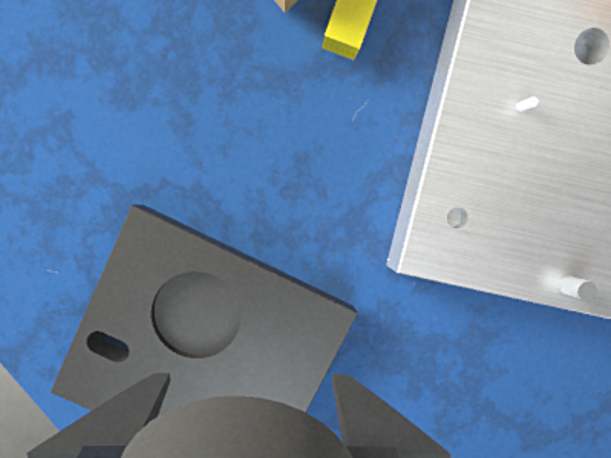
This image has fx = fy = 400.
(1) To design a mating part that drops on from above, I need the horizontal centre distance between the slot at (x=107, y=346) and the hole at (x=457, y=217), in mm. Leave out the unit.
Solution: 190
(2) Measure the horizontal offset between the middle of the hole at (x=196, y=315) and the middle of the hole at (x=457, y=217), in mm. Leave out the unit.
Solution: 140
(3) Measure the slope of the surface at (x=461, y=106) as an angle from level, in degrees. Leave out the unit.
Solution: 0
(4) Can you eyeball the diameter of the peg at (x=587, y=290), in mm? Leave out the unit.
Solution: 9
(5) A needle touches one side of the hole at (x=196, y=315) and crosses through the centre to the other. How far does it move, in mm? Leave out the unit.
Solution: 47
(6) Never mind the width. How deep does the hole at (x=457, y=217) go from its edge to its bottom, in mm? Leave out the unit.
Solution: 7
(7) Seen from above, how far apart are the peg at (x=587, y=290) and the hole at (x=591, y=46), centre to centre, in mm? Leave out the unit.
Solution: 112
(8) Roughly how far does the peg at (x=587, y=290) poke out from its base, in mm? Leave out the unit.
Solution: 13
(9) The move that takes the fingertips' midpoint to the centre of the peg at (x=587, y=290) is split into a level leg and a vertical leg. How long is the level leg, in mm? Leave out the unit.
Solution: 157
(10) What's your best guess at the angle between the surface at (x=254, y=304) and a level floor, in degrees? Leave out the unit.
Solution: 0
